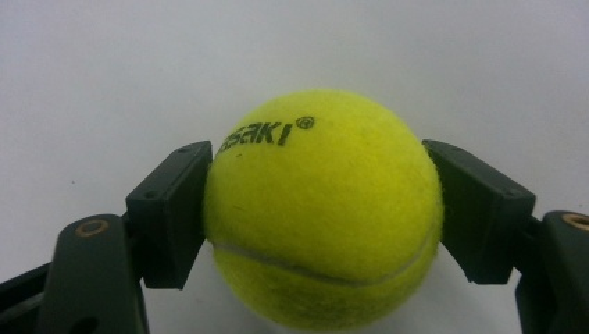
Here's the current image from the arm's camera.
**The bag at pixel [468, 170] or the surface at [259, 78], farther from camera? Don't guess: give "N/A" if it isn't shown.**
N/A

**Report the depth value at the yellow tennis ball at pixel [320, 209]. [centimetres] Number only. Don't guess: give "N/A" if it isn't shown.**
5.5

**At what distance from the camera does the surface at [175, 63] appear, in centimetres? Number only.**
13.1

